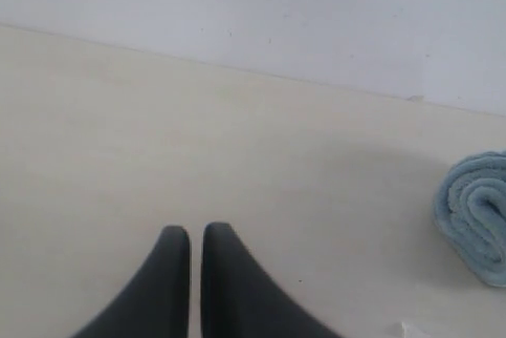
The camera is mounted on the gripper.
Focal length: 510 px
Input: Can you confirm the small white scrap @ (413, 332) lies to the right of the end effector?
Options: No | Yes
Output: Yes
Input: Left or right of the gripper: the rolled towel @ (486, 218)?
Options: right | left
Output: right
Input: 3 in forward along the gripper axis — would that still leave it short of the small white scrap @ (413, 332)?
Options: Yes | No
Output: Yes
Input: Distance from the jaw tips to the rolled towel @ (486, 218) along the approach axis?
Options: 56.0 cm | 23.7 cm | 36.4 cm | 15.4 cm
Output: 23.7 cm
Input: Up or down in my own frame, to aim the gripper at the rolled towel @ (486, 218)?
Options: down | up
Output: down
